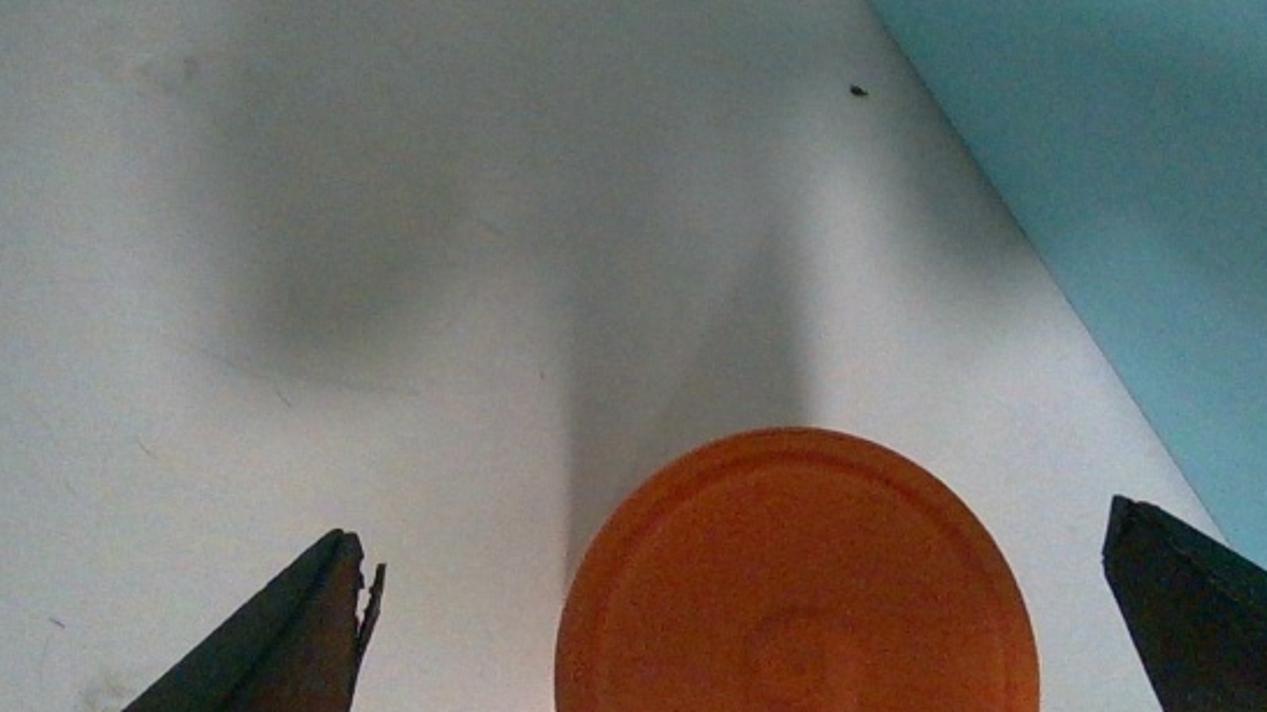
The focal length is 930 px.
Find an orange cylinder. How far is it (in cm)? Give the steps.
Pixel: (797, 650)
Endpoints: (558, 652), (1036, 652)
Span in the image = 1036 - 558 = 478 px
True span ≈ 4.5 cm
Distance = focal length * true span / span in the image = 930 * 4.5 / 478 = 8.8 cm
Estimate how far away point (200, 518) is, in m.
0.156
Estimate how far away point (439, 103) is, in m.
0.175
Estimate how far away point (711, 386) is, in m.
0.166
